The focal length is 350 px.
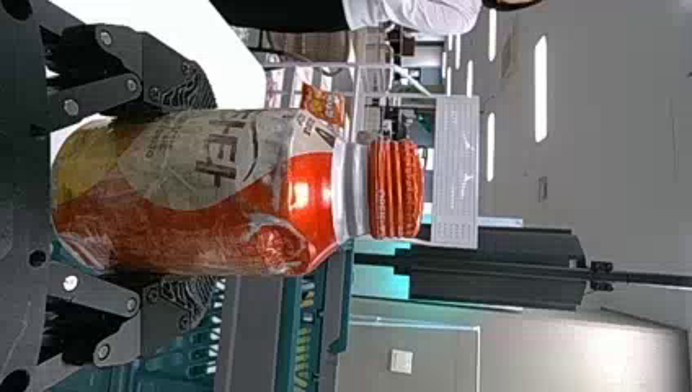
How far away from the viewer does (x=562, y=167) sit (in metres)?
3.639

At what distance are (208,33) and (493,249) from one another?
53.64 inches

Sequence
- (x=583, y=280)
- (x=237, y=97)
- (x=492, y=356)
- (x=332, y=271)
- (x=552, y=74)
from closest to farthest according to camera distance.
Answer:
1. (x=332, y=271)
2. (x=237, y=97)
3. (x=583, y=280)
4. (x=492, y=356)
5. (x=552, y=74)

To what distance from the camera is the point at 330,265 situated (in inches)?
21.83

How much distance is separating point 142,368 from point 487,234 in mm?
1512

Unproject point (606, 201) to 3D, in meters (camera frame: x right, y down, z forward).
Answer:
(2.116, 0.058, 2.848)

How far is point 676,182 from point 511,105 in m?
3.433

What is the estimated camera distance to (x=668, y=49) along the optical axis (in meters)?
2.412

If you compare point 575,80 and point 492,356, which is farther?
point 575,80

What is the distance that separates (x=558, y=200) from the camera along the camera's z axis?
11.809 ft

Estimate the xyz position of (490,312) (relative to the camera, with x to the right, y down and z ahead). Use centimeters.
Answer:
(87.3, 71.5, 212.8)

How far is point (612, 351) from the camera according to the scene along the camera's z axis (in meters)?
1.982

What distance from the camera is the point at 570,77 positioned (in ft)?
12.126

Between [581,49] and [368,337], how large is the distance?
3501 mm

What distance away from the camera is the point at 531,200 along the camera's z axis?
4.247 m

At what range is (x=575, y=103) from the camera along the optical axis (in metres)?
3.539

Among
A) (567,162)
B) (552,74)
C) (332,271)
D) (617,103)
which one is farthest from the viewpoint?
(552,74)

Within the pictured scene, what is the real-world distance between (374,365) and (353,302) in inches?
15.39

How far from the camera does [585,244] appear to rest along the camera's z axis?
3.064 metres

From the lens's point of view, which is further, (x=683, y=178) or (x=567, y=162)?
(x=567, y=162)

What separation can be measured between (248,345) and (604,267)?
1.546 meters

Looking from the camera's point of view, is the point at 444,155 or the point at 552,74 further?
the point at 552,74

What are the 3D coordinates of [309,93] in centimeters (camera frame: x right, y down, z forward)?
(-16.7, -45.7, 160.4)
